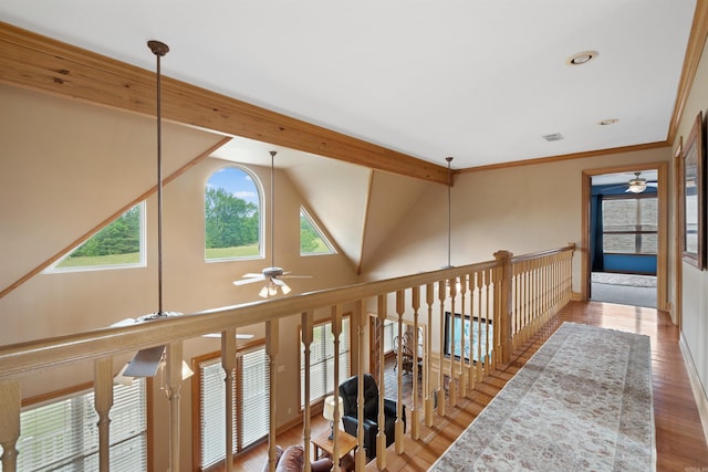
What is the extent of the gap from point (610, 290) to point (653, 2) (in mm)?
6719

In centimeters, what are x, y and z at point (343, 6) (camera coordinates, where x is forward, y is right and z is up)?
(184, -6, 128)

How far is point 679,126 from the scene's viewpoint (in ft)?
11.4

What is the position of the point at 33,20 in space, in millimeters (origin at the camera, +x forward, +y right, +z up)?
(1979, -1916, 1291)

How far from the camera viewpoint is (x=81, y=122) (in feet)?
8.42

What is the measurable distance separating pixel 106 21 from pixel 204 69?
65 centimetres

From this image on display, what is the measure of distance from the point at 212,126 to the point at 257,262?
3292 millimetres

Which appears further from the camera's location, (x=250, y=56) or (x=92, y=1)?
(x=250, y=56)

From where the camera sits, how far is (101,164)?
2.87m

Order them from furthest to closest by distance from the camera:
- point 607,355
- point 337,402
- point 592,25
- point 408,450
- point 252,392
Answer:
point 252,392, point 607,355, point 592,25, point 408,450, point 337,402

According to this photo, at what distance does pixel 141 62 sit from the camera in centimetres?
247

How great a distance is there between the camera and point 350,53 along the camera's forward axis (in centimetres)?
231

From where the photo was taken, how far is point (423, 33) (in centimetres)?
208

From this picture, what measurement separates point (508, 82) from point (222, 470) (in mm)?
6483

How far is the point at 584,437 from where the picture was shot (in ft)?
5.97

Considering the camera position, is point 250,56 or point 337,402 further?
point 250,56

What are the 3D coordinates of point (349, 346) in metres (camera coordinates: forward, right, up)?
(7.48, -0.11, -2.50)

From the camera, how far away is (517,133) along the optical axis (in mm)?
4125

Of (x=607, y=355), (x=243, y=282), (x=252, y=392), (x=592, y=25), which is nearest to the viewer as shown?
(x=592, y=25)

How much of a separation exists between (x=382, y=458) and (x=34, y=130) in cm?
319

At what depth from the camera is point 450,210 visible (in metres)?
6.57

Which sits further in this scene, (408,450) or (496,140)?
(496,140)

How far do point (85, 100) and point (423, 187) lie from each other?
5.51 meters
